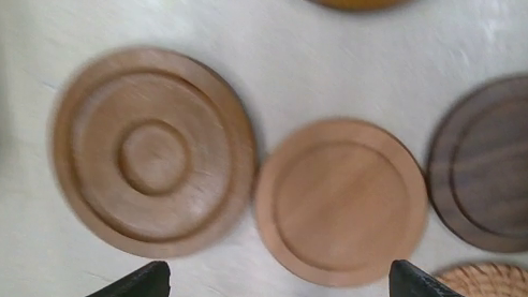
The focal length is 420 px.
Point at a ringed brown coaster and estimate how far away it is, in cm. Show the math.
Pixel: (154, 144)
Endpoints: (53, 153), (254, 153)
Span in the image = 254 − 53 = 201 px
Physical span ≈ 10.7 cm
Depth = focal length × physical span ÷ span in the image = 420 × 10.7 ÷ 201 = 22.4 cm
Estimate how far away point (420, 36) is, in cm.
19.8
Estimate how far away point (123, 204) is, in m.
0.223
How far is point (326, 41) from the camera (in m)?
0.202
